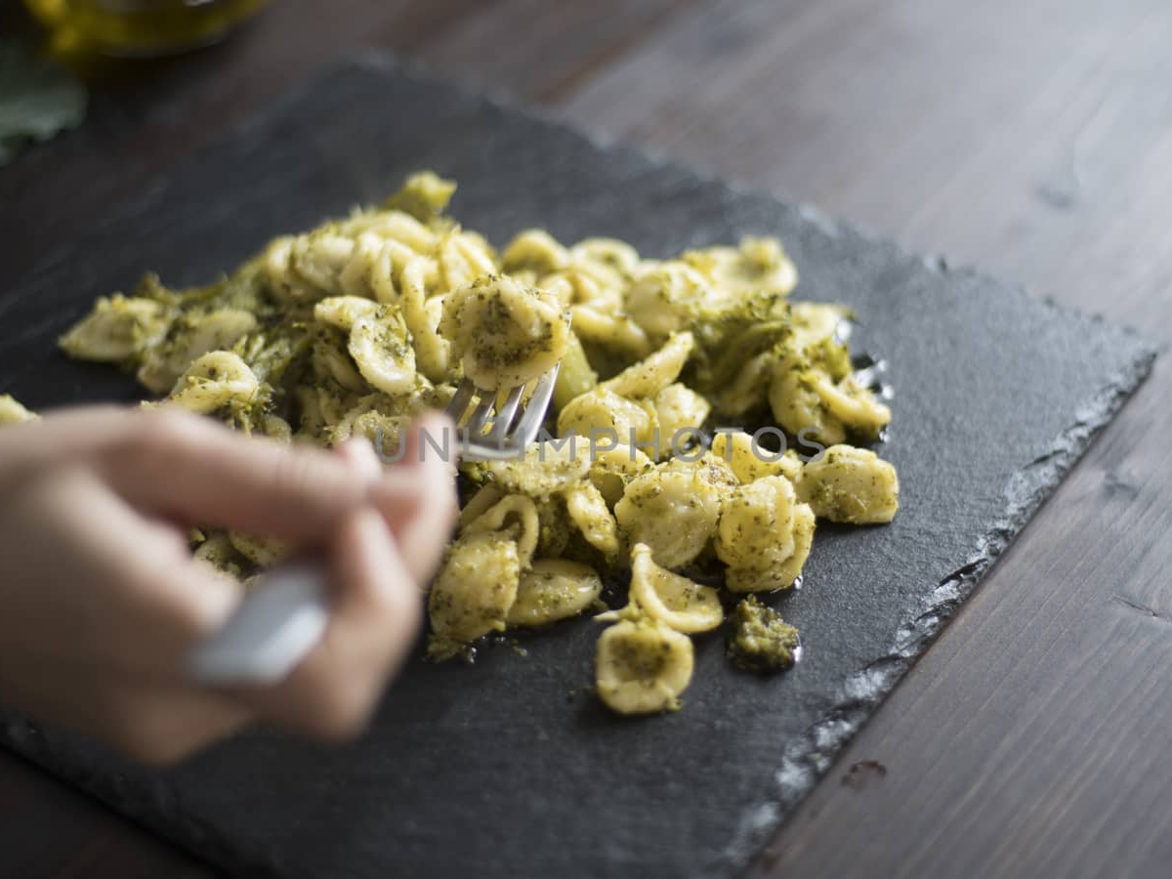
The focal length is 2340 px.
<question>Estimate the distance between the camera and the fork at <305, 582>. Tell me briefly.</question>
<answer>Its depth is about 0.509 m.</answer>
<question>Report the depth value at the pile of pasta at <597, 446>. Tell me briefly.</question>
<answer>I'd say 0.637 m.</answer>
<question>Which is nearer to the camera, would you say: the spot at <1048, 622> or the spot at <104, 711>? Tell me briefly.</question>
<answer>The spot at <104, 711>, it seems.</answer>
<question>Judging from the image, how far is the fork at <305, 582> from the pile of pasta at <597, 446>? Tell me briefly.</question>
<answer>~0.146 m</answer>
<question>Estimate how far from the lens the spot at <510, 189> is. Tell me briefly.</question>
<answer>About 0.790 m.</answer>
